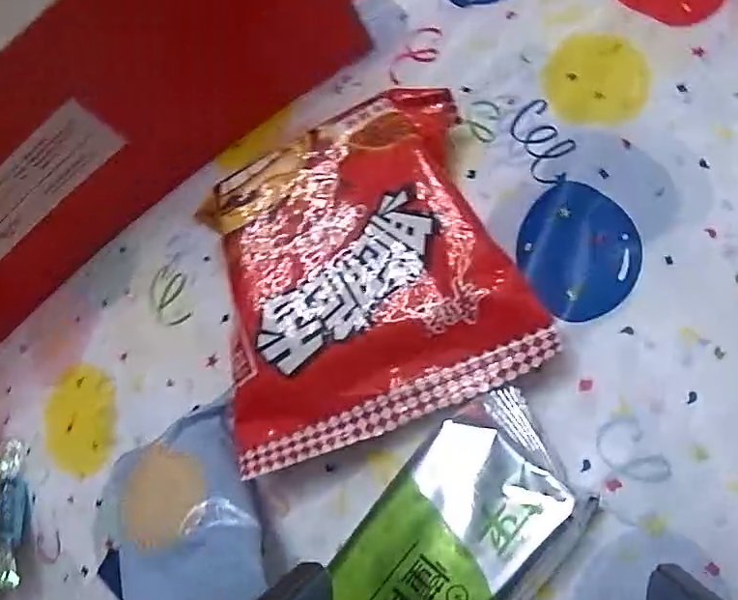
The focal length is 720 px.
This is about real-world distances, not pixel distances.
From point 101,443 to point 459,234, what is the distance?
0.536ft

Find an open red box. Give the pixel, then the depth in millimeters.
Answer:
[53,140], 253 millimeters

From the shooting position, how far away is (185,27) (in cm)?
24.1

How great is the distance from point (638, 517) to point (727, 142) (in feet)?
0.399

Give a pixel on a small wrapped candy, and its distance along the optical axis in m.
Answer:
(10, 517), 0.264 m

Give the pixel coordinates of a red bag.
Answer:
(362,275)

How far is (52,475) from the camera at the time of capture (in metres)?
0.276

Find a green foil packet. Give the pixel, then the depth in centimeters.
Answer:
[439,575], 17.3 centimeters

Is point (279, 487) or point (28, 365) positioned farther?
point (28, 365)

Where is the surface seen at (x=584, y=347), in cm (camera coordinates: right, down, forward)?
(6.2, 1.3, 20.0)

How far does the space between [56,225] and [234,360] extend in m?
0.122

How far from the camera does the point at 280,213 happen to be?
22.7cm

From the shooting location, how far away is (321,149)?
0.229 meters

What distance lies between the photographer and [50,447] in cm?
28.2

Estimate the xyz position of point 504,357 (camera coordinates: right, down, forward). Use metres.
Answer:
(0.037, 0.016, 0.197)

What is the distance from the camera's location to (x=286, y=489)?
22.5cm

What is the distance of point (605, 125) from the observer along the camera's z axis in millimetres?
226

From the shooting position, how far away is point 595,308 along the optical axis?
7.99 inches

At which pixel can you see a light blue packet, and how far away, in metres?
(188,517), 0.209 metres

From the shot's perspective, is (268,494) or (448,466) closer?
(448,466)

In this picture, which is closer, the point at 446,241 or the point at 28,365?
the point at 446,241

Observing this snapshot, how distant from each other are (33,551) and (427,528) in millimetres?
187
